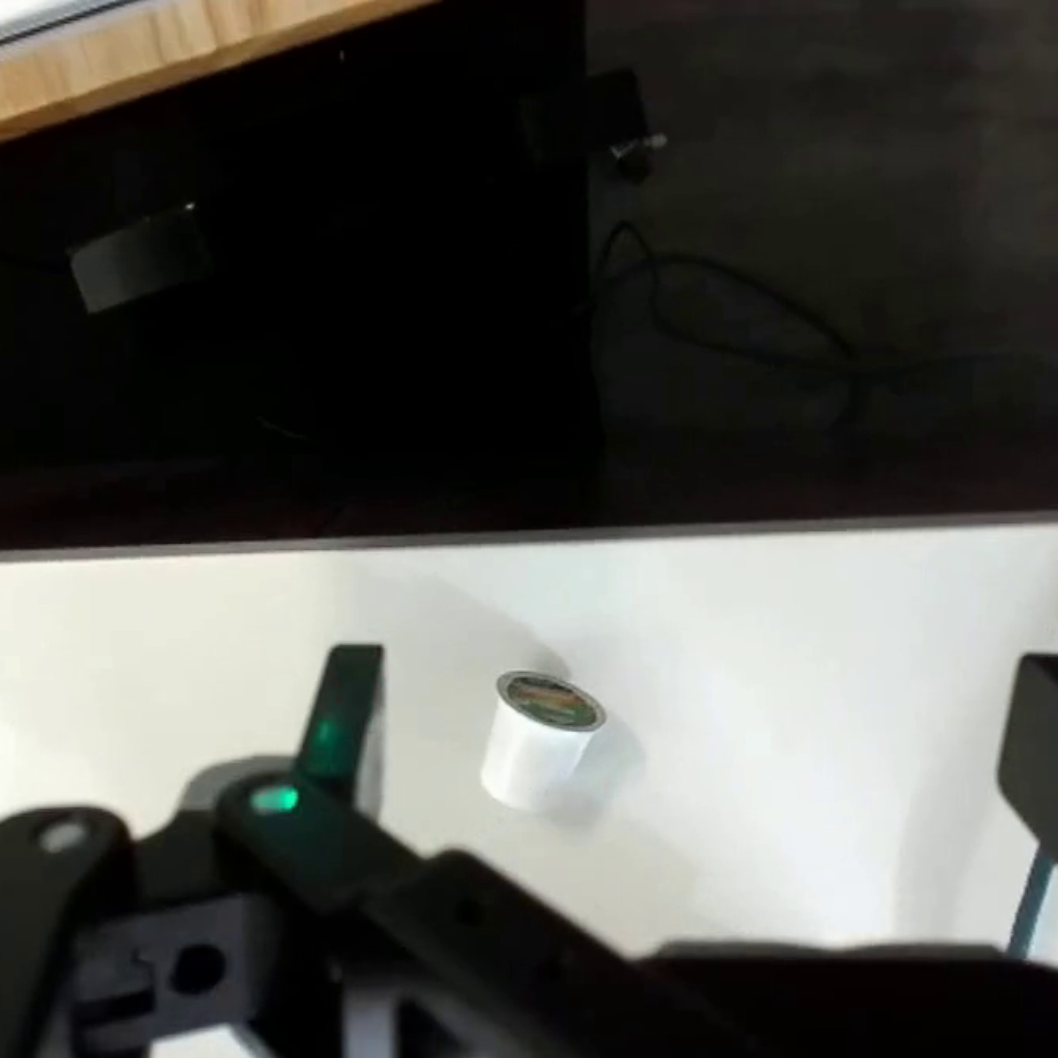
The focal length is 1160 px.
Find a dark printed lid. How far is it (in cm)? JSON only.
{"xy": [551, 700], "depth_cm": 49.6}
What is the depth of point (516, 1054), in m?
0.079
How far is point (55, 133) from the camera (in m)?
1.277
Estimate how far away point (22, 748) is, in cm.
52.7
